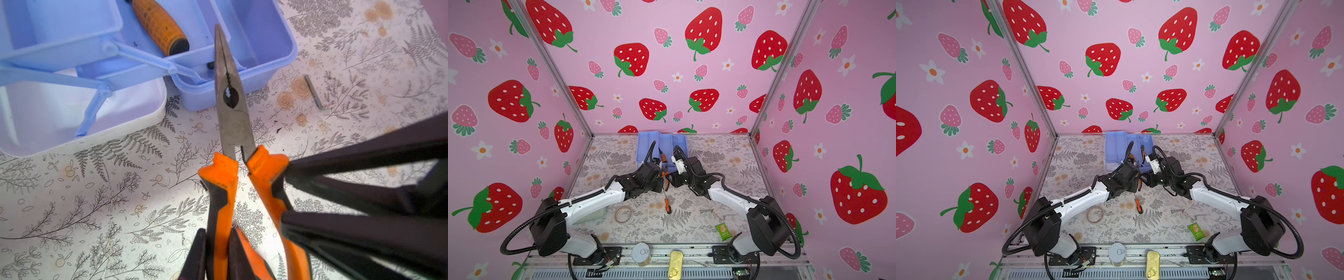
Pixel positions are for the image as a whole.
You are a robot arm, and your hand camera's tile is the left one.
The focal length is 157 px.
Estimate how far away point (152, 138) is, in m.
0.218
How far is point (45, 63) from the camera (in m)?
0.098
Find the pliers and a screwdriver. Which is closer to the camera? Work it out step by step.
Pliers: pixel (232, 116), depth ≈ 8.5 cm
Screwdriver: pixel (160, 26), depth ≈ 13.6 cm
Depths: 8.5 < 13.6
Closer: pliers
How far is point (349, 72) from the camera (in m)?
0.288
